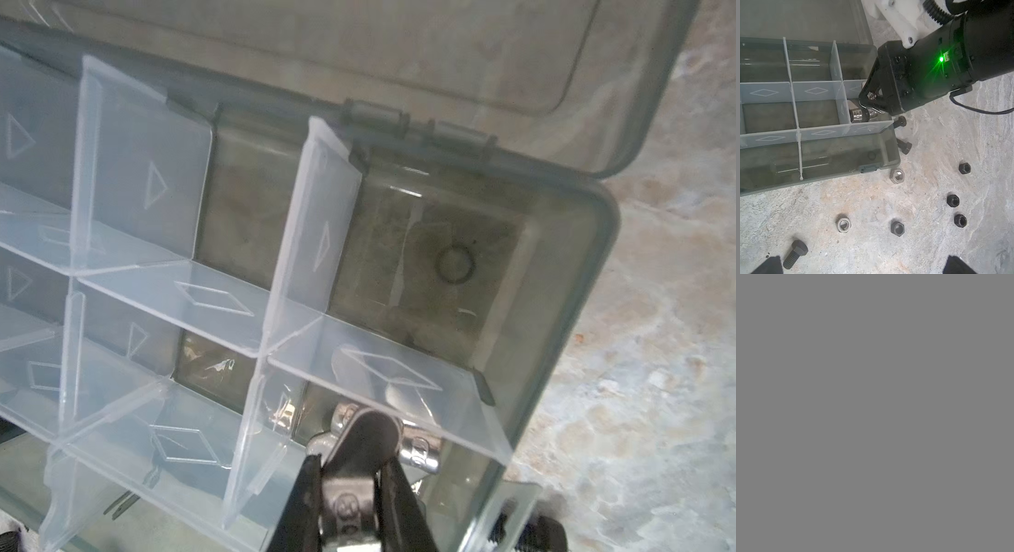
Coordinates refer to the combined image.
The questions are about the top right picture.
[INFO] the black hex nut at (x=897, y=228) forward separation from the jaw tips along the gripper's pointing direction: 0.176 m
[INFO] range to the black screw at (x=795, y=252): 0.257 m
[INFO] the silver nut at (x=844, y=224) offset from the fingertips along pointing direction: 0.162 m
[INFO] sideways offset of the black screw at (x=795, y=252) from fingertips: 0.094 m to the left
